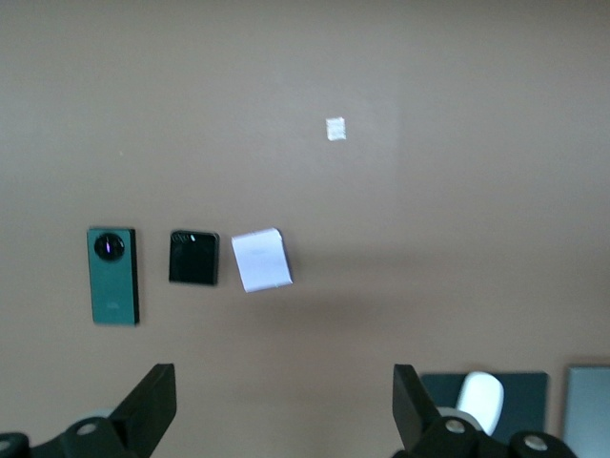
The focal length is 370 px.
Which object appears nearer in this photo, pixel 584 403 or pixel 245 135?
pixel 245 135

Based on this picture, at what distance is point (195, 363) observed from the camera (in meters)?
0.601

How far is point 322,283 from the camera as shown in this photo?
57.4cm

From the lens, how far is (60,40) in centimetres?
52.9

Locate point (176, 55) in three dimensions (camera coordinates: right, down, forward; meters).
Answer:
(-0.189, -0.255, 0.527)

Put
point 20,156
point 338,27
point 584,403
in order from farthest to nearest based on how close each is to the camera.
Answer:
point 584,403 → point 20,156 → point 338,27

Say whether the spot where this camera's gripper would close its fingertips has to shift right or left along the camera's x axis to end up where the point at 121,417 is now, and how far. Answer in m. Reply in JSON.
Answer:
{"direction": "left", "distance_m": 0.048}

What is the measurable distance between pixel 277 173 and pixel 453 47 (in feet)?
0.998

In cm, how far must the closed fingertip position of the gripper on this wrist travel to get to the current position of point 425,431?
7.1

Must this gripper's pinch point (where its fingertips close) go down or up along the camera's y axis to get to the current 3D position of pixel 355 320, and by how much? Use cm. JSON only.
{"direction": "down", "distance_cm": 7.4}

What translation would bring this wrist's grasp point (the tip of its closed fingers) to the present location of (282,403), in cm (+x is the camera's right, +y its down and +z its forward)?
(-3.2, 21.8, 44.2)

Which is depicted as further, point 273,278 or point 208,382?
point 208,382

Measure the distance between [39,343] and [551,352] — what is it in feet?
2.723

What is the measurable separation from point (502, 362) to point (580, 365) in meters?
0.124

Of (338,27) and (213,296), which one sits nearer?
(338,27)

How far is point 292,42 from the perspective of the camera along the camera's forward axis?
52.0 cm

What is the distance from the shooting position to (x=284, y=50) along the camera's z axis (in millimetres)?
522

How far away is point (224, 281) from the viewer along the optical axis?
579 millimetres

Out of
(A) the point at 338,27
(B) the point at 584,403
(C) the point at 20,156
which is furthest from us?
(B) the point at 584,403

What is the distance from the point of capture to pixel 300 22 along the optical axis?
0.515 meters

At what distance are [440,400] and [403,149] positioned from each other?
40.8 cm

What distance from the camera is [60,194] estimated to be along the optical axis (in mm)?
564

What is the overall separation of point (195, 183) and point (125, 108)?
14.9cm

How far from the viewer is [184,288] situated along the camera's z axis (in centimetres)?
58.3

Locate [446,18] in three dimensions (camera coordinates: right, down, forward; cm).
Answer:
(19.3, -29.8, 50.9)

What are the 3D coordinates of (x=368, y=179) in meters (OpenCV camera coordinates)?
(0.089, -0.079, 0.547)

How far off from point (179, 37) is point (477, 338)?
2.087ft
